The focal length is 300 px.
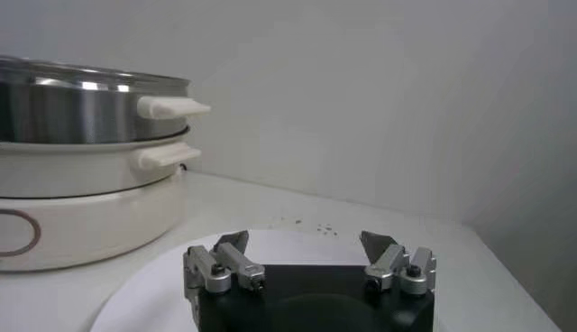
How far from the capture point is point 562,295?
0.629 m

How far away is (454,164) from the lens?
607mm

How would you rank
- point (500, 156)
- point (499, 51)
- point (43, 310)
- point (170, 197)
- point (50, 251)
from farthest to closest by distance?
point (500, 156), point (499, 51), point (170, 197), point (50, 251), point (43, 310)

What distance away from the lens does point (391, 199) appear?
2.137ft

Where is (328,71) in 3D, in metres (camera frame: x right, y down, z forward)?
(0.076, -0.198, 0.612)

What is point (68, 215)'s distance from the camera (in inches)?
12.41

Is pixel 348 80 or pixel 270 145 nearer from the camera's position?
pixel 348 80

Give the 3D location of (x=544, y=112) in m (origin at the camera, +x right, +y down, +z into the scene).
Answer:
(0.477, -0.104, 0.553)

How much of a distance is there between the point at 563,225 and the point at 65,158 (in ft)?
2.776

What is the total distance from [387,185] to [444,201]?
0.404ft

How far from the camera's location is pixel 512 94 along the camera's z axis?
0.555m

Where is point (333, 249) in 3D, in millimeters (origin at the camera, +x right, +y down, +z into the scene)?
(59, 117, 421)

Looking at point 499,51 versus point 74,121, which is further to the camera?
point 499,51

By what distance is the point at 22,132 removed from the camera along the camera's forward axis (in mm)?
275

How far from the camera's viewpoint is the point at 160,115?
0.325 m

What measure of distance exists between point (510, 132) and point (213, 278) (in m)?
0.646

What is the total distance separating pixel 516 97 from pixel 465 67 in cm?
11.1

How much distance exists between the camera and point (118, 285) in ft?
1.065

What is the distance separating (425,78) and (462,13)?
12.7 cm

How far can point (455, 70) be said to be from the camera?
565 mm

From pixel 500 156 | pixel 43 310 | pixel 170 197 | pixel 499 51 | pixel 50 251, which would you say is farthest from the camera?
pixel 500 156

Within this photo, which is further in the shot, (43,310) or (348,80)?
(348,80)

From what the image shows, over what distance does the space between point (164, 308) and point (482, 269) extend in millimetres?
457
